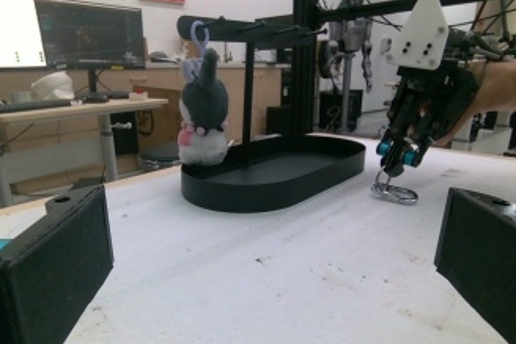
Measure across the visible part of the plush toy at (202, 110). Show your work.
True size ~ 11.8 cm
Endpoints: (202, 58), (202, 164)
Apparent size = 164 - 58 = 106 px
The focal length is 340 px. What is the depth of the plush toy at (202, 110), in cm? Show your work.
Depth = focal length * true size / apparent size = 340 * 11.8 / 106 = 37.8 cm
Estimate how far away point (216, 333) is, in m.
0.180
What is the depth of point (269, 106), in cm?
342.5
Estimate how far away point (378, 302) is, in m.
0.203
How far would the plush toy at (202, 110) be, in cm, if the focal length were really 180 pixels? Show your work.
Depth = focal length * true size / apparent size = 180 * 11.8 / 106 = 20.0 cm
